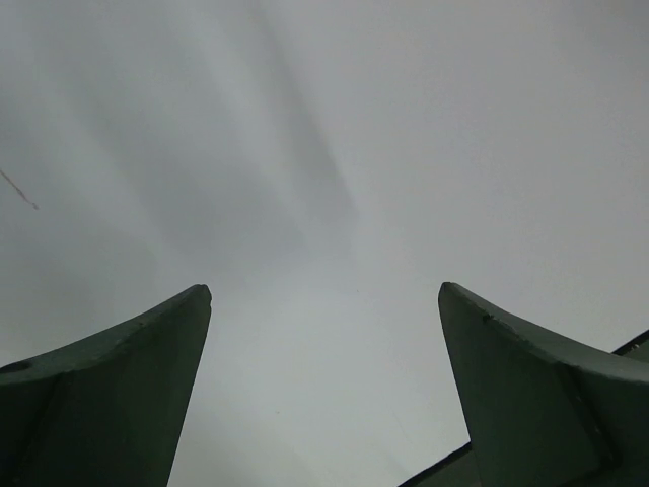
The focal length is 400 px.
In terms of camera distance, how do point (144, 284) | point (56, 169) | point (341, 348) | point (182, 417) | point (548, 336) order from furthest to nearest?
point (341, 348), point (144, 284), point (56, 169), point (182, 417), point (548, 336)

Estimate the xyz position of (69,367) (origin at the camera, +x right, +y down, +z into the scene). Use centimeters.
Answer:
(-4.8, 2.3, 7.3)

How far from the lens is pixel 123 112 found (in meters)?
0.177

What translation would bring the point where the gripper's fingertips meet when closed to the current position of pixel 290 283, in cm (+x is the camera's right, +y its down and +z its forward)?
(-2.0, 0.3, 7.7)

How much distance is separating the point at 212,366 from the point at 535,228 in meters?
0.222

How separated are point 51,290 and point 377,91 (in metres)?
0.192

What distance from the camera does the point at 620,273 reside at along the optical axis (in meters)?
0.292

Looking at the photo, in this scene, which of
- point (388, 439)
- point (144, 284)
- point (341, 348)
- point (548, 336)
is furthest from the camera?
point (388, 439)

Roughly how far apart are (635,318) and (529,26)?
0.247 meters

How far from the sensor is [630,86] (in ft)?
0.787

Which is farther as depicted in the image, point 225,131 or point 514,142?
point 514,142

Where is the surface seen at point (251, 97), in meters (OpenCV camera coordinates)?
(-0.036, -0.071, 0.189)

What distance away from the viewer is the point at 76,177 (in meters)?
0.181

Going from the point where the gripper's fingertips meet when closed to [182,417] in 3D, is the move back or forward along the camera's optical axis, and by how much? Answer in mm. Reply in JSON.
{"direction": "back", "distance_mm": 28}

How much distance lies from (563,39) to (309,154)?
156 millimetres

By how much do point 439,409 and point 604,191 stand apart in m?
0.190

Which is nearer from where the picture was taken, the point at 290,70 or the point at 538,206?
the point at 290,70

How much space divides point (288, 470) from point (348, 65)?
0.261 metres

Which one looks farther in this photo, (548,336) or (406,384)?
(406,384)

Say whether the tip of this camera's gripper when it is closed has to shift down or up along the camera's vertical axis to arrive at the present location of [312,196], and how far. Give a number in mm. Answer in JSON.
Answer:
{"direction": "up", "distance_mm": 45}

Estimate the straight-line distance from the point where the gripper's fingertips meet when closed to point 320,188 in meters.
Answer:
0.079

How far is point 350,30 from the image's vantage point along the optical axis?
18.9 cm

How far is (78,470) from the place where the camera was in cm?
7.3

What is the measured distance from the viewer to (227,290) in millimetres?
219

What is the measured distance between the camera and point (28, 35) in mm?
160

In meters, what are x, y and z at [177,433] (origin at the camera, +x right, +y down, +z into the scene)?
(-0.045, 0.056, 0.118)

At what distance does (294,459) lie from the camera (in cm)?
27.3
